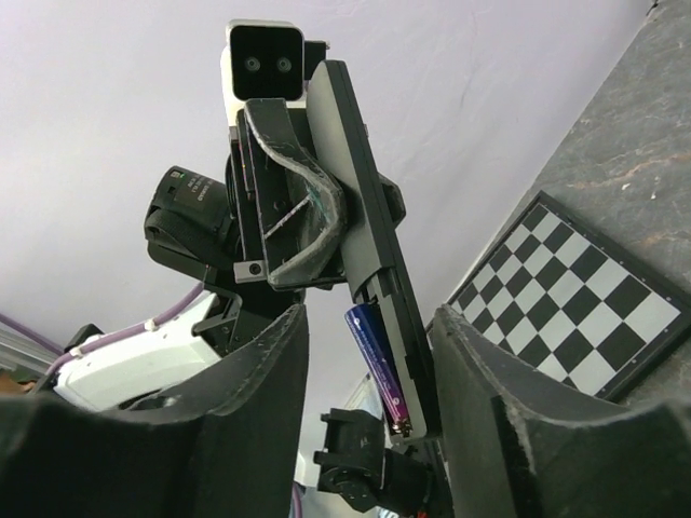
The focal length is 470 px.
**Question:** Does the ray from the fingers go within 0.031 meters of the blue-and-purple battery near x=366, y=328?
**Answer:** Yes

